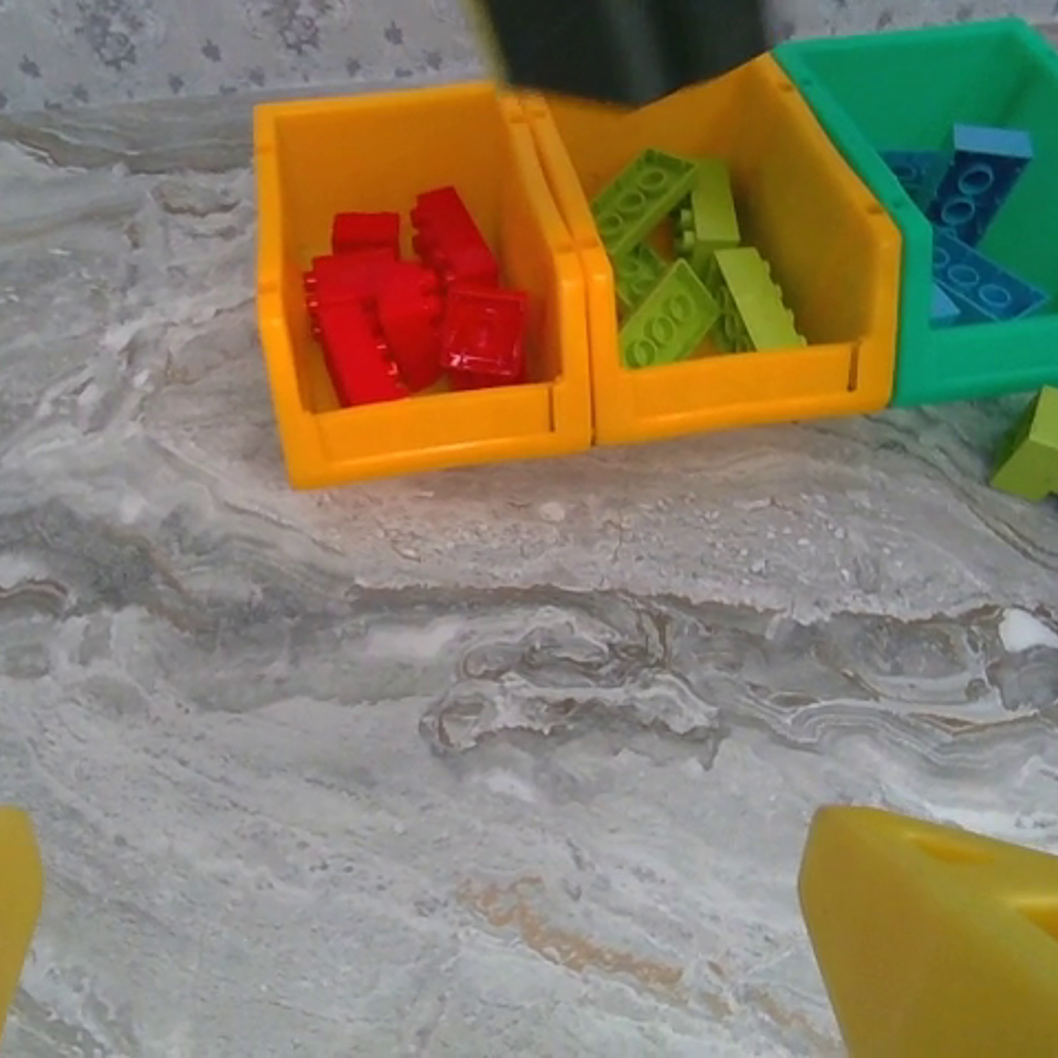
Q: Hooking the small blue brick at (990,159) and towing it leftward across the picture would take it which way, away from the centre or toward the centre?
A: Toward the centre.
Q: Which side of the light blue lego brick at (946,314) would you tap to send it toward the middle of the picture, right or left?
A: Right.
